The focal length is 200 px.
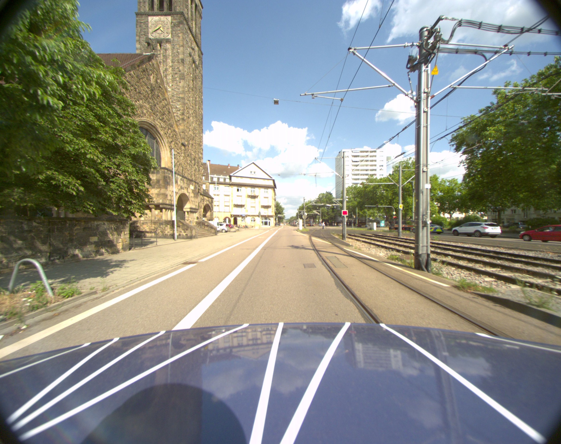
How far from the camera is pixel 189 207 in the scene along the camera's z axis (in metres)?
23.9

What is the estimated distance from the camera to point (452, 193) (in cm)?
6873

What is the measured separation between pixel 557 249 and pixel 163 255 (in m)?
21.9

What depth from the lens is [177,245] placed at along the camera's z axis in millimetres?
14177

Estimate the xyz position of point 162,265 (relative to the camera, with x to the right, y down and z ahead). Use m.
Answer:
(-4.87, 1.66, 8.07)

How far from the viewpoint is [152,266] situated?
25.7 ft

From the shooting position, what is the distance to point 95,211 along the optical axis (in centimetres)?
821

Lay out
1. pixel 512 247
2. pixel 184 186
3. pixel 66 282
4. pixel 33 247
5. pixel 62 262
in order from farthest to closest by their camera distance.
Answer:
pixel 184 186
pixel 512 247
pixel 62 262
pixel 33 247
pixel 66 282

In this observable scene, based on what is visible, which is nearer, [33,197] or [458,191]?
[33,197]

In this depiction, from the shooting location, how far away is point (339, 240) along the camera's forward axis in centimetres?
1769

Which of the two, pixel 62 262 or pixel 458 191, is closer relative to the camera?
pixel 62 262

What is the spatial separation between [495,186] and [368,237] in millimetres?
21166

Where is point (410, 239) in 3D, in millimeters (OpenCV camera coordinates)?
(12743, 1471, 19410)

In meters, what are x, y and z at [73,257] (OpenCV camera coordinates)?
(-8.34, 1.33, 7.90)

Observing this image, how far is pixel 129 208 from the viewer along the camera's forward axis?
10.6 meters

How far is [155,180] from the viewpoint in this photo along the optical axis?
61.1ft

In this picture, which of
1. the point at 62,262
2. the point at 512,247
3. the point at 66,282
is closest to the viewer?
the point at 66,282

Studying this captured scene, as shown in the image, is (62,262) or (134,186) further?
(134,186)

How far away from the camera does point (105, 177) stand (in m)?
9.82

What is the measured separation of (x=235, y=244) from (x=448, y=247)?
15.0 m

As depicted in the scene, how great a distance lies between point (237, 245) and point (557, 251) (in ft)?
60.3

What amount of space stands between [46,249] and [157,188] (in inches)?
507

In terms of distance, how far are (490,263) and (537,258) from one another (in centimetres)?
325
